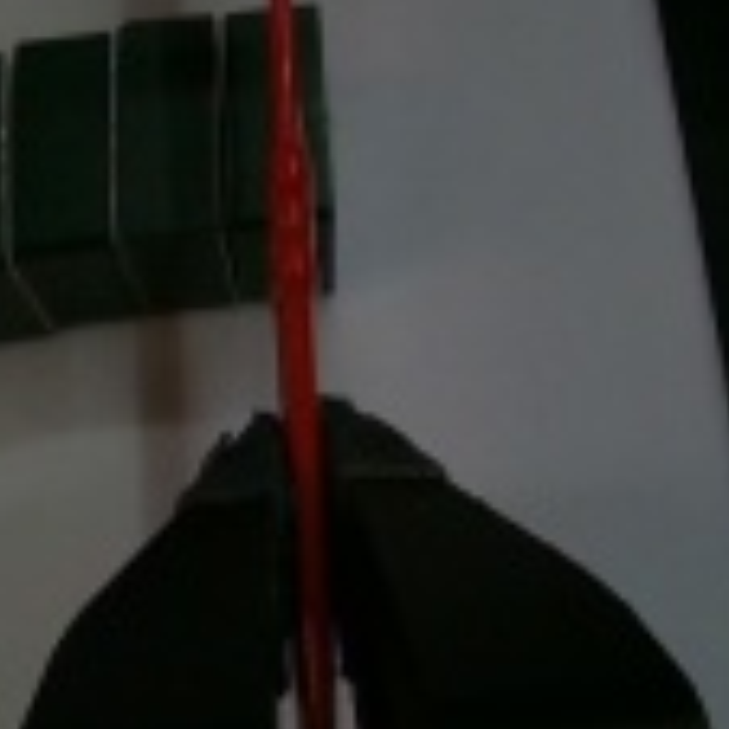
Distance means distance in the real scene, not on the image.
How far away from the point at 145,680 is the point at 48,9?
0.643 ft

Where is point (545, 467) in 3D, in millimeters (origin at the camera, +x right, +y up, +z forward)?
(39, -17, 225)

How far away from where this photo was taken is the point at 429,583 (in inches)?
3.65

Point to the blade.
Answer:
(287, 87)

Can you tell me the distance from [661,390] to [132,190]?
119 mm

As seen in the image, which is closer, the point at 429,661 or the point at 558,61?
the point at 429,661

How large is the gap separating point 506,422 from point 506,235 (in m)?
0.033

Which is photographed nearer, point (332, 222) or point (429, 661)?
point (429, 661)

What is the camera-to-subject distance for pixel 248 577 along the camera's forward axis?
95 mm

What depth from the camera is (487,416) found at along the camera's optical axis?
22.7 cm

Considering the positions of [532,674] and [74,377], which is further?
[74,377]

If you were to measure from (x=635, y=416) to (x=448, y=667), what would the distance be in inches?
6.11

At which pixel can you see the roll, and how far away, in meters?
(99, 183), 0.198 meters

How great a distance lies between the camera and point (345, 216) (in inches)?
9.26

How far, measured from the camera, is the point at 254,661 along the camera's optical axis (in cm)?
8.3

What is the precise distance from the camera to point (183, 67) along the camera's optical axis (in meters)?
0.203

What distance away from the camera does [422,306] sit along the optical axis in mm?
231

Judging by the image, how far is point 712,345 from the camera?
231mm

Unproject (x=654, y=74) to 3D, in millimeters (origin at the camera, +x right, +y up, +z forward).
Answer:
(68, 51, 245)
